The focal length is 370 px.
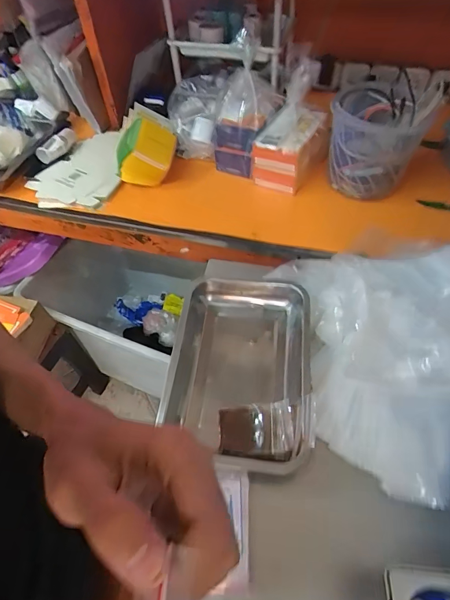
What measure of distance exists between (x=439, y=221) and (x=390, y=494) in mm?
602

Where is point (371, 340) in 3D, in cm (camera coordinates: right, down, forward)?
(22.3, 6.1, 56.2)

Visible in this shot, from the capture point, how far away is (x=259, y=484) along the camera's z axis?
0.533m

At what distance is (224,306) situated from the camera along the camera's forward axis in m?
0.668

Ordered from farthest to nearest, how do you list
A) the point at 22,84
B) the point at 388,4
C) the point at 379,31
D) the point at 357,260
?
the point at 22,84, the point at 379,31, the point at 388,4, the point at 357,260

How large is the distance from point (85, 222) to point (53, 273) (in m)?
0.873

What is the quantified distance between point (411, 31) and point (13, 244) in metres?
1.424

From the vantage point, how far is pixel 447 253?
23.38 inches

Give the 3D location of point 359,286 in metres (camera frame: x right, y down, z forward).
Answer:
(0.219, -0.021, 0.599)

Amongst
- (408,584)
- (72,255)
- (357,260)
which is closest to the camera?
(408,584)

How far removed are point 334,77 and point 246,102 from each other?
40.6cm

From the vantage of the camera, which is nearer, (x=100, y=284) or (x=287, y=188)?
(x=287, y=188)

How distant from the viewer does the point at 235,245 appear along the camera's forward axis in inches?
31.25

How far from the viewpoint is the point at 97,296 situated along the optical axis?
1.653m

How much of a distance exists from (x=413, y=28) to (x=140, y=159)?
2.487ft

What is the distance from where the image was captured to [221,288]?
65.4 centimetres

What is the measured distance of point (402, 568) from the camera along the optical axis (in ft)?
1.235

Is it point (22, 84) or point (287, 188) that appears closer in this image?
point (287, 188)

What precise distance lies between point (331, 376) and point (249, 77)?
0.713 m

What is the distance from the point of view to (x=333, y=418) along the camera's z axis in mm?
535

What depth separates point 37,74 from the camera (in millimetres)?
1072

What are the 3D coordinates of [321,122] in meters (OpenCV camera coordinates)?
(0.231, -0.423, 0.881)

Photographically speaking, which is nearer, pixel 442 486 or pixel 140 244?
pixel 442 486
